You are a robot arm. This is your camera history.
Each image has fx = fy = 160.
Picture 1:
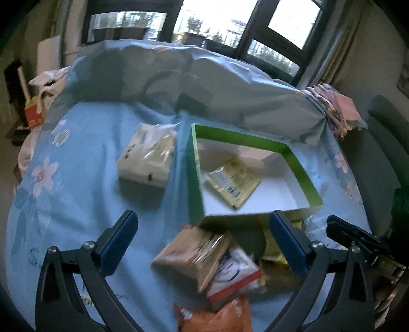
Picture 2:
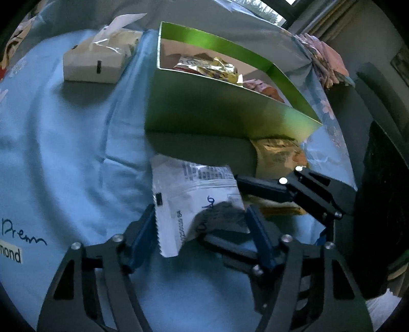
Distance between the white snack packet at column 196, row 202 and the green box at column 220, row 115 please Approx. 9.4 cm
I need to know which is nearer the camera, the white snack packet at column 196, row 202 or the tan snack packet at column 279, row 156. The white snack packet
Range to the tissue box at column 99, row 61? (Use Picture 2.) Approx. 12.4 cm
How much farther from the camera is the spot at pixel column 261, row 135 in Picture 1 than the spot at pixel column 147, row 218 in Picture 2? 43.9 cm
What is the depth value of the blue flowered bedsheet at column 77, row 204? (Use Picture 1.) Approx. 18.6 cm
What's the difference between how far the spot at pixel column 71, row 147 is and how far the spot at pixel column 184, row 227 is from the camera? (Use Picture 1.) Approx. 3.5 cm
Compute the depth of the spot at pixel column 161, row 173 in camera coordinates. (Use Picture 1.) Approx. 24.4 cm
